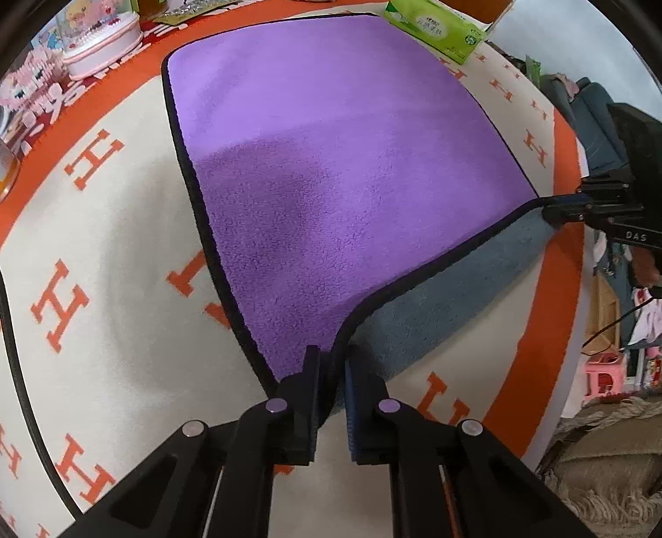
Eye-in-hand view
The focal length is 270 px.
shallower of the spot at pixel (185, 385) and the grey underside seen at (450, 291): The spot at pixel (185, 385)
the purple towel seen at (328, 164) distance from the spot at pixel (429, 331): 11.4cm
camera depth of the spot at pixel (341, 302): 13.7cm
